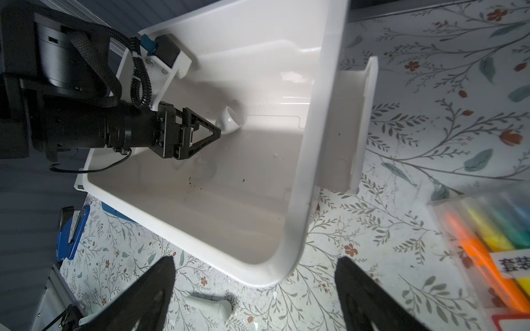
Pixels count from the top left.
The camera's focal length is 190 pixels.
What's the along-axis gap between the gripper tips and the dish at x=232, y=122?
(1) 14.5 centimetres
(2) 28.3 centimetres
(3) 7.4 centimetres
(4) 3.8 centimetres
2
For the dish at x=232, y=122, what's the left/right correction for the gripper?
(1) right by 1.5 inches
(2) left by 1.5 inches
2
